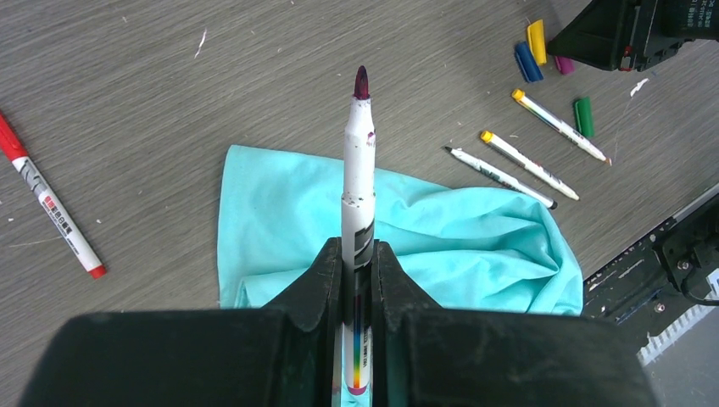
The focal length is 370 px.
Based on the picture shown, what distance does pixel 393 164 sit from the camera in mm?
333

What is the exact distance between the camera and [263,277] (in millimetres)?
278

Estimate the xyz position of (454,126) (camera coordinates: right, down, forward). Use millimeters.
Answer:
(90, -75, 347)

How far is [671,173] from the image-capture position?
0.42m

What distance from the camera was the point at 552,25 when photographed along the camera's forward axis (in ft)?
1.22

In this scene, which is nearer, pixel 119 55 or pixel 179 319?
pixel 179 319

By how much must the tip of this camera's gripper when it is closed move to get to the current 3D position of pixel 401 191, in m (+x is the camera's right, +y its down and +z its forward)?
(0.038, -0.030, 0.165)

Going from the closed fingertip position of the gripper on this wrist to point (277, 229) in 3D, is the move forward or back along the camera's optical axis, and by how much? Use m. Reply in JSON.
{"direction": "forward", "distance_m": 0.150}

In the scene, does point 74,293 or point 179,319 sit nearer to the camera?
point 179,319

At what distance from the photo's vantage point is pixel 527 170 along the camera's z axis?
369 millimetres

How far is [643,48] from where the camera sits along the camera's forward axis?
0.28m

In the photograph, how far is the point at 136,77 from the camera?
280 millimetres

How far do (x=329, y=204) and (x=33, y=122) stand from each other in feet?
0.74

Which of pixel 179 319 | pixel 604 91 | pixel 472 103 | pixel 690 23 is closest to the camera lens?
pixel 179 319

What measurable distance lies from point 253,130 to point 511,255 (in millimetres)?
248

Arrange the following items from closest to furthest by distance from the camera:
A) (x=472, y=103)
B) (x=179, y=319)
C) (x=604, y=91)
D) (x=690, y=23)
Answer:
(x=179, y=319), (x=690, y=23), (x=472, y=103), (x=604, y=91)

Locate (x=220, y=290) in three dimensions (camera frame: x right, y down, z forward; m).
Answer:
(-0.113, 0.069, 0.297)

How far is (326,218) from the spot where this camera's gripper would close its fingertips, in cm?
15.4

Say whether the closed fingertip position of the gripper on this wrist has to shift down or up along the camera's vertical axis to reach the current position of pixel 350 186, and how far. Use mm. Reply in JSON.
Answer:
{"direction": "up", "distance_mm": 23}

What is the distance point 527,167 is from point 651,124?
17.5 cm

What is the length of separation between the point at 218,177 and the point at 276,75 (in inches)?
3.86

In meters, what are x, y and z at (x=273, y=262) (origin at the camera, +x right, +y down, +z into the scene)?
(-0.070, 0.046, 0.299)

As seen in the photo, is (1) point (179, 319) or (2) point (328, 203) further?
(2) point (328, 203)

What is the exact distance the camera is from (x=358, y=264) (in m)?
0.11

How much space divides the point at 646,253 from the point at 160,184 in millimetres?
502

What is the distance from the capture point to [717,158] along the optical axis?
0.43 m

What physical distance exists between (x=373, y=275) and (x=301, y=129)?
0.762 ft
